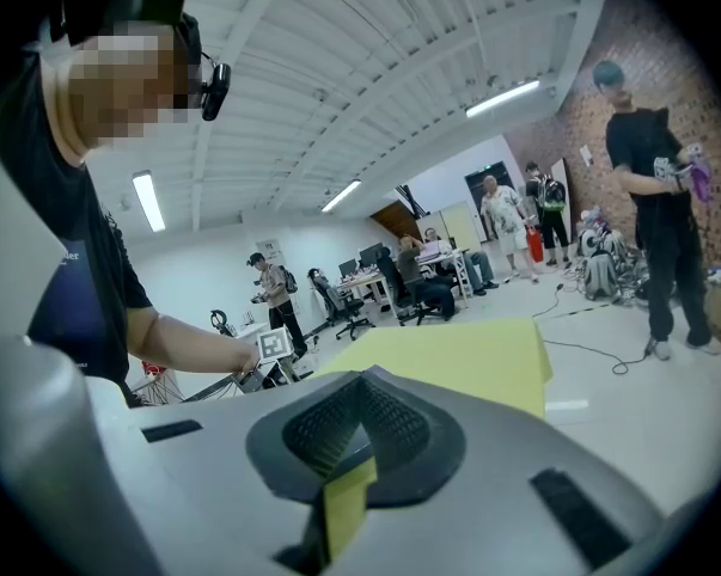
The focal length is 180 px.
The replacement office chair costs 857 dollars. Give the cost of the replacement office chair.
857 dollars
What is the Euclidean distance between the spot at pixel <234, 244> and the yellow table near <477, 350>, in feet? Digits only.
12.8
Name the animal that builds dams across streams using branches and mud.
The beaver
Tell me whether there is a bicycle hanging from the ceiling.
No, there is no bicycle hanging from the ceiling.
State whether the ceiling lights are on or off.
They are on.
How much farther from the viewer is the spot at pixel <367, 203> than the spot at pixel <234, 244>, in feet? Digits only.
5.1
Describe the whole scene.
This is a wide, fisheye view of a bright indoor workspace with a white ceiling and a brick wall on the right. Several people are standing or sitting around, some near desks with monitors and office chairs. In front is a table with a yellow surface, seen past the grey and black parts of a gripper.
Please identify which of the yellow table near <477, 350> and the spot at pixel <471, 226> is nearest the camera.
yellow table near <477, 350>
